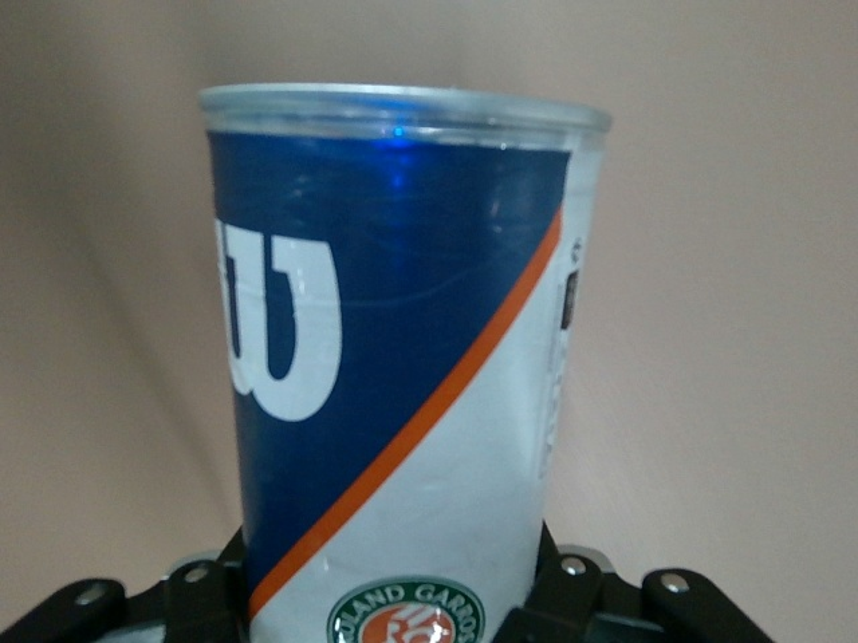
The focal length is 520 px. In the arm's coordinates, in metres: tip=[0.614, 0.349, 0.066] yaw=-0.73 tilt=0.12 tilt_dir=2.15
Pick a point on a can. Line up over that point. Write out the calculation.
Can: pixel (404, 227)
Spot straight below the gripper: (422, 451)
Gap right in the picture ≈ 0.016 m (measured parallel to the ground, though from here the point appears left of the landing spot)
Gap up in the picture ≈ 0.081 m
Picture right, in the arm's axes = (cos(yaw), sin(yaw)) = (cos(-0.73), sin(-0.73)) = (0.745, -0.667)
Picture up, in the arm's axes = (-sin(yaw), cos(yaw)) = (0.667, 0.745)
Move = gap right × picture right + gap up × picture up = 0.016 × (0.745, -0.667) + 0.081 × (0.667, 0.745) = (0.066, 0.050) m
Goal = tip + move = (0.614, 0.349) + (0.066, 0.050) = (0.680, 0.399) m
Distance to move = √(0.066² + 0.050²) = 0.083 m
Already lined up (within 0.02 m)? 0.083 ≥ 0.02, so no
